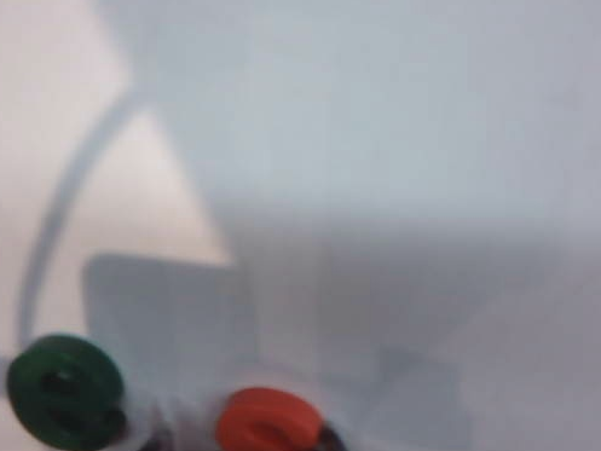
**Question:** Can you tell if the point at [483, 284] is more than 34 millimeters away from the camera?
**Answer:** yes

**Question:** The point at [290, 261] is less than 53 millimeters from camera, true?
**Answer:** no

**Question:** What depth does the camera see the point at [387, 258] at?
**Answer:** approx. 87 millimeters

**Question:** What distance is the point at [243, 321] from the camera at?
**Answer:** approx. 95 millimeters

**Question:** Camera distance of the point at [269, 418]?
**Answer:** approx. 92 millimeters

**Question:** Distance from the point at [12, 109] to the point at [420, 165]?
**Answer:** approx. 66 millimeters

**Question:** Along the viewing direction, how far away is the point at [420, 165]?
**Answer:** approx. 81 millimeters

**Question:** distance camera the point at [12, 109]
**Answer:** approx. 90 millimeters

